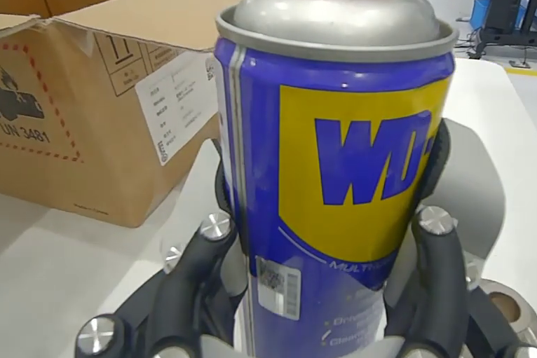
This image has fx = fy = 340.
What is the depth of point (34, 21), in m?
0.165
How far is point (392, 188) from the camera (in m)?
0.082
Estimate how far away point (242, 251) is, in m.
0.102
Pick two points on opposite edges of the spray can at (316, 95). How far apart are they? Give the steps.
True size ≈ 5.5 cm
Endpoints: (217, 91), (444, 101)
Size in pixels = √((444 - 217)² + (101 - 91)²) = 227 px
